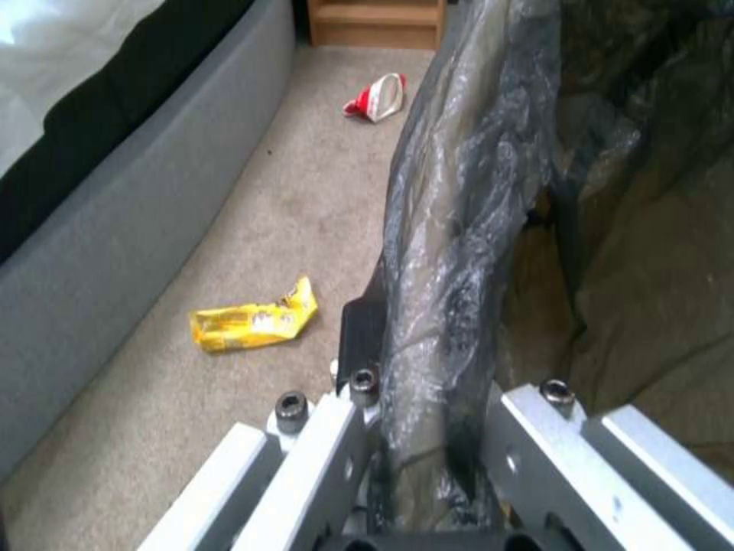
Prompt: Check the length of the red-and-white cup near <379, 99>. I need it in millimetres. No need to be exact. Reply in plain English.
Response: At its longest, the red-and-white cup near <379, 99> measures roughly 142 mm.

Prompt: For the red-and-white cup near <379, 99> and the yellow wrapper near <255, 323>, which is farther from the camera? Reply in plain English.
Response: As for the red-and-white cup near <379, 99> and the yellow wrapper near <255, 323>, the farther away is the red-and-white cup.

